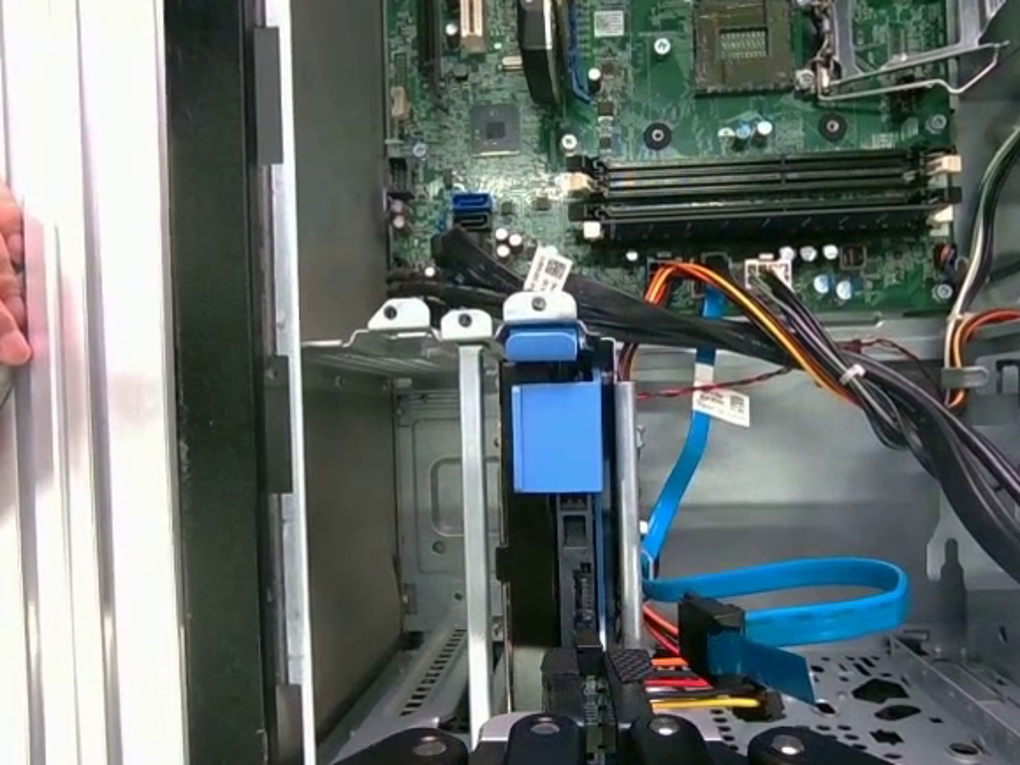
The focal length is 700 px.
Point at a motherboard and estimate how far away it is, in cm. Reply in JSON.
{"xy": [632, 127], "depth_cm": 30.5}
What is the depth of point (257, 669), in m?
0.155
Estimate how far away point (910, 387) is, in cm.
24.1
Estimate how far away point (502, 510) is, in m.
0.173
